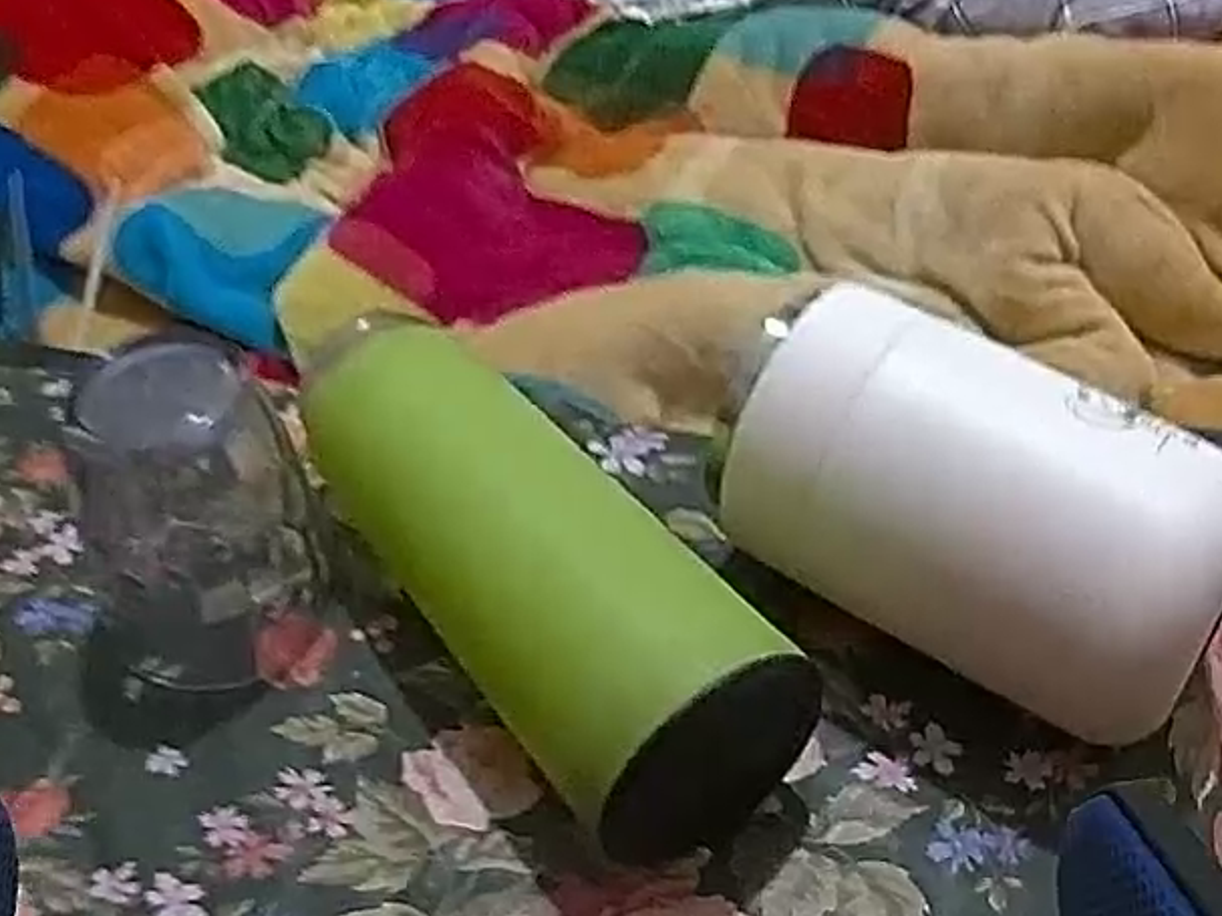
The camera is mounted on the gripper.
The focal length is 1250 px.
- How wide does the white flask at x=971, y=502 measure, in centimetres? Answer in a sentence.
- In reality, the white flask at x=971, y=502 is 8.0cm wide.
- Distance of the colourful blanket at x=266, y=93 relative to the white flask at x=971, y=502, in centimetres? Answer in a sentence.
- Going straight from the white flask at x=971, y=502 to the colourful blanket at x=266, y=93 covers 69.1cm.
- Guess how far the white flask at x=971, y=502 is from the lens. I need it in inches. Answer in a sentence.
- In camera coordinates, the white flask at x=971, y=502 has a depth of 11.4in.
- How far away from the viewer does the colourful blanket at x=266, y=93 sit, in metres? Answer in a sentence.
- The estimated depth of the colourful blanket at x=266, y=93 from the camera is 0.856m.
